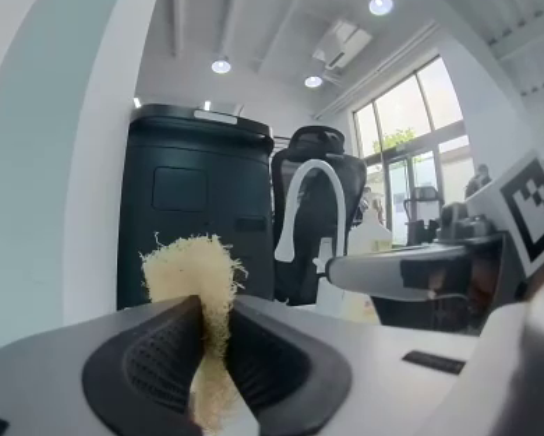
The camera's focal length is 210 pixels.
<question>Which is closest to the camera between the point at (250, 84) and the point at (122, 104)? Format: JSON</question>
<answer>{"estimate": "point at (122, 104)"}</answer>
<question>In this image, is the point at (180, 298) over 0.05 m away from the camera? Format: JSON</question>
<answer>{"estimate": true}</answer>
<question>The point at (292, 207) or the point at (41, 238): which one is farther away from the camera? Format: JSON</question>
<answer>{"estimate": "point at (292, 207)"}</answer>
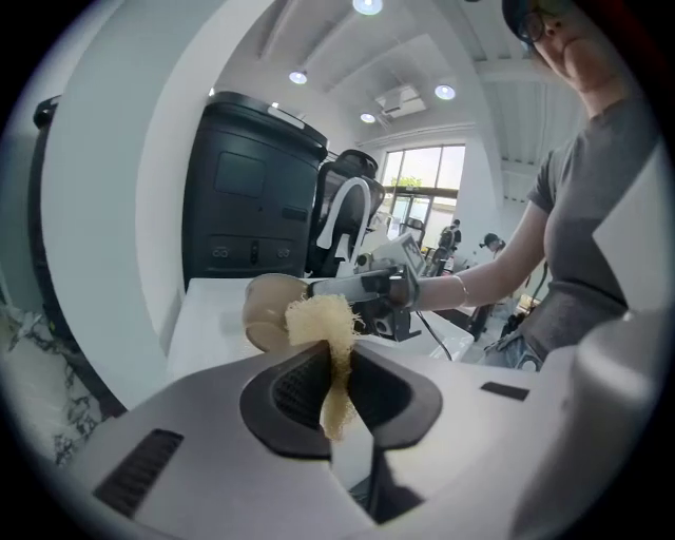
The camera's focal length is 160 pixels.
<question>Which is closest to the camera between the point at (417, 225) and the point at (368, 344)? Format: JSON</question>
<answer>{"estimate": "point at (368, 344)"}</answer>
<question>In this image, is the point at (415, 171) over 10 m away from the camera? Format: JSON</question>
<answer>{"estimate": false}</answer>
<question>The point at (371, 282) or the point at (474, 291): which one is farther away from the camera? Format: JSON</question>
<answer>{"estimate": "point at (474, 291)"}</answer>
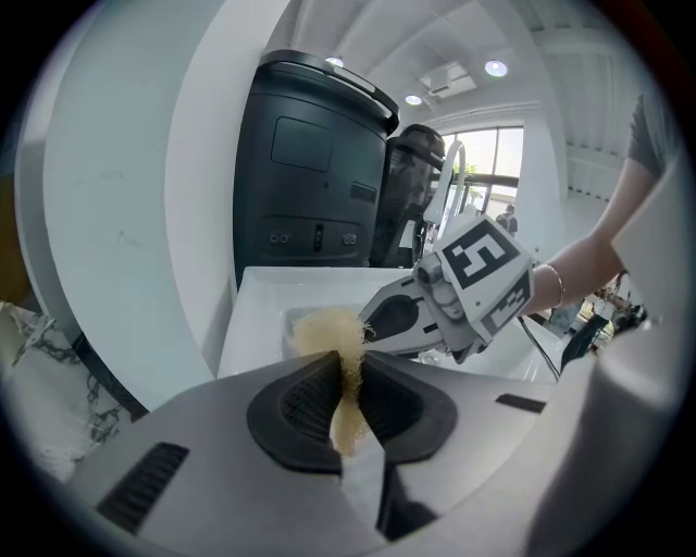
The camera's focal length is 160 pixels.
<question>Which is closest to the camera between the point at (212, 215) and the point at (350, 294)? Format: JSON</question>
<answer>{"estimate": "point at (212, 215)"}</answer>
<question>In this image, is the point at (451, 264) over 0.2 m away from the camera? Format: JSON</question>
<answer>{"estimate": false}</answer>
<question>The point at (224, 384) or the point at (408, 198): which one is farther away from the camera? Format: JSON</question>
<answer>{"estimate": "point at (408, 198)"}</answer>
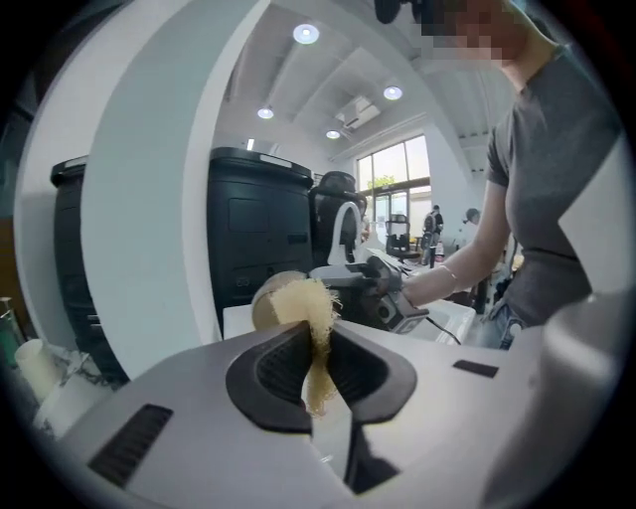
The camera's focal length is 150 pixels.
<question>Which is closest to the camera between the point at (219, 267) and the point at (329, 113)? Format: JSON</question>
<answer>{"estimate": "point at (219, 267)"}</answer>
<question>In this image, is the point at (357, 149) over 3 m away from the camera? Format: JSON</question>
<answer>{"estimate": true}</answer>
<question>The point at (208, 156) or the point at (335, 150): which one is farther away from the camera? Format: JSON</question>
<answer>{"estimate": "point at (335, 150)"}</answer>
